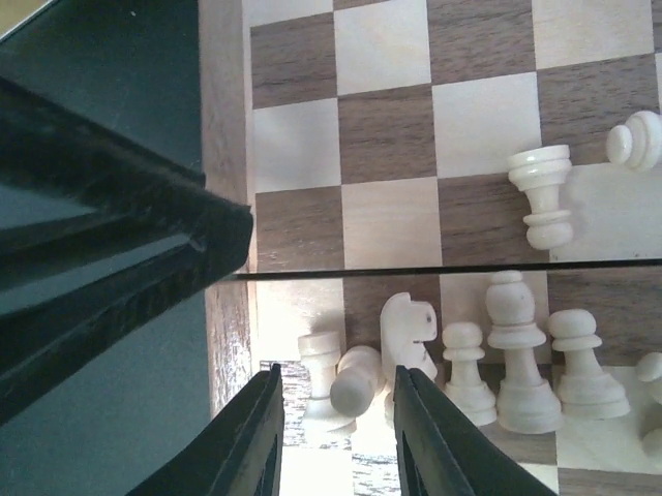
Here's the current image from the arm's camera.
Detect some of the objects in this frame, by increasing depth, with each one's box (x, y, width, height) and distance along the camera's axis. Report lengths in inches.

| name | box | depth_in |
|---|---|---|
| white chess piece | [606, 111, 56, 61] | 3.9 |
| white chess piece | [636, 352, 26, 52] | 4.1 |
| white chess piece | [548, 309, 82, 111] | 4.1 |
| white chess piece | [508, 145, 65, 105] | 4.2 |
| white chess piece | [486, 271, 77, 163] | 4.2 |
| white chess piece | [330, 345, 55, 72] | 4.4 |
| white chess piece | [442, 322, 54, 104] | 4.5 |
| white chess piece | [380, 292, 58, 134] | 4.5 |
| white chess piece | [298, 331, 58, 106] | 5.0 |
| wooden chessboard | [245, 0, 417, 496] | 5.2 |

